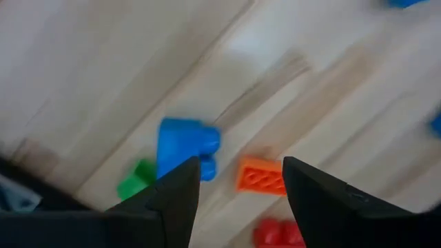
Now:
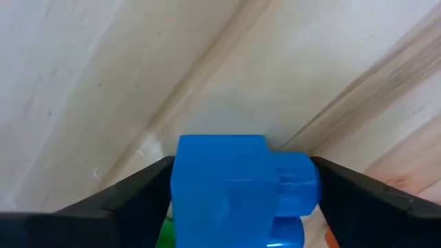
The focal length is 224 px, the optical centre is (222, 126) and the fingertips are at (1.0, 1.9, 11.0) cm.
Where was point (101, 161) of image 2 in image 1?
[120, 130]
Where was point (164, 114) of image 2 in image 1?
[154, 109]
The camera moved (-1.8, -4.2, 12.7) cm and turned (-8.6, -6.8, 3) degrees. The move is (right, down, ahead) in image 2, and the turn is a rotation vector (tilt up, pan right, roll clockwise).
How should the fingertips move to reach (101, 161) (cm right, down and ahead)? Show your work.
In image 1: (120, 130)
Lens distortion: small
With the camera's turn undone = (120, 130) rotated by (8.6, 6.8, -3) degrees = (150, 101)
Parallax in y = 101 − 161 = -60 px
Pixels from centre = 101 − 126 = -25 px
Depth = (focal length × move down − pixels from centre × move ahead) / parallax = (224 × (-4.2) − (-25) × 12.7) / (-60) = (-940.8 − (-317.5)) / (-60) = -623.3 / (-60) = 10.4 cm
Right of the camera = (x − centre x) × depth / focal length = (101 − 222) × 10.4 / 224 = -5.6 cm
Down from the camera = (y − centre y) × depth / focal length = (161 − 126) × 10.4 / 224 = 1.6 cm
Offset = (right, down, depth) − fingertips = (-5.6, 1.6, 10.4) − (1.0, 1.9, 11.0) = (-6.6, -0.3, -0.6) cm
Would closing now pinch that exact spot? no
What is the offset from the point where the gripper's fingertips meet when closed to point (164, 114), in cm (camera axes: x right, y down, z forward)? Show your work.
In image 1: (154, 109)
Lens distortion: small
With the camera's turn undone = (154, 109) rotated by (8.6, 6.8, -3) degrees = (179, 78)
Parallax in y = 78 − 114 = -36 px
Pixels from centre = 78 − 126 = -48 px
Depth = (focal length × move down − pixels from centre × move ahead) / parallax = (224 × (-4.2) − (-48) × 12.7) / (-36) = (-940.8 − (-609.6)) / (-36) = -331.2 / (-36) = 9.2 cm
Right of the camera = (x − centre x) × depth / focal length = (164 − 222) × 9.2 / 224 = -2.4 cm
Down from the camera = (y − centre y) × depth / focal length = (114 − 126) × 9.2 / 224 = -0.5 cm
Offset = (right, down, depth) − fingertips = (-2.4, -0.5, 9.2) − (1.0, 1.9, 11.0) = (-3.4, -2.4, -1.8) cm
Would closing now pinch that exact spot? no
